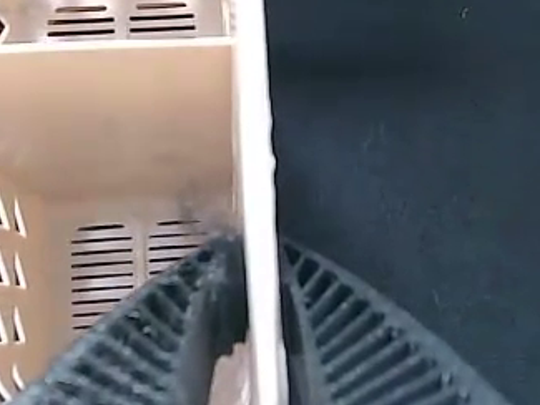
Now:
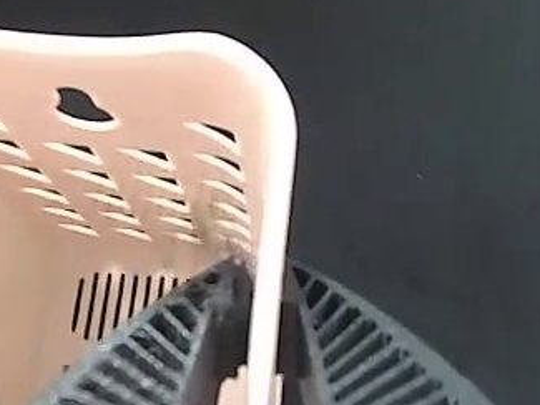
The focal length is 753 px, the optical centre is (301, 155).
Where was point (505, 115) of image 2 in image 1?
out of view
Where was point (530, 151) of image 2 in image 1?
out of view
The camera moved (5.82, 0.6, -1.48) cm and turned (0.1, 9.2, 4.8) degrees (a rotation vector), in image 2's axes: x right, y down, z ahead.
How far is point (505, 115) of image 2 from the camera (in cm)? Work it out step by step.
Same point in image 1: out of view, so can't triangulate
Estimated depth: about 30.5 cm
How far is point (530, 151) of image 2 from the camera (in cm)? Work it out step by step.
Same point in image 1: out of view, so can't triangulate
Estimated depth: about 29.7 cm
